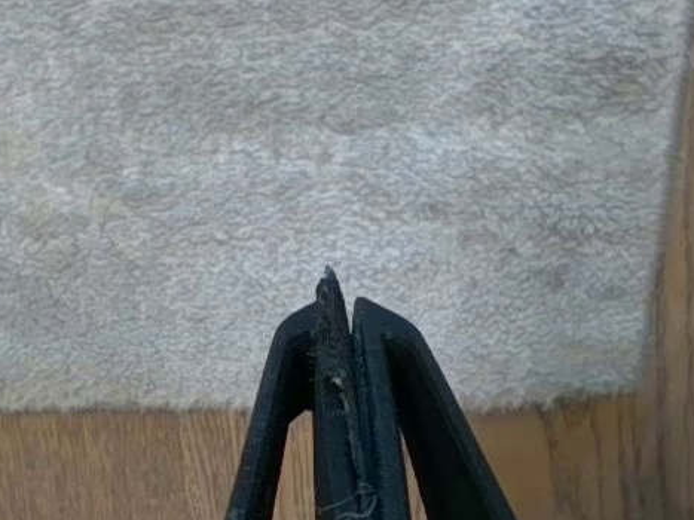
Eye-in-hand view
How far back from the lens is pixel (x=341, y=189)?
44.0 cm.

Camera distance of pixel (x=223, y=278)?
45.2 cm.

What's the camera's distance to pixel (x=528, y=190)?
43.9 cm.

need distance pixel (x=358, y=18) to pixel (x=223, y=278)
12.9 cm.

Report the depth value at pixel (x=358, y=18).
42.7 cm.

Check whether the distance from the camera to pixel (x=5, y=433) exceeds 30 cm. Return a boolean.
True

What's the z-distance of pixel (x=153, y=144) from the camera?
43.8 cm.

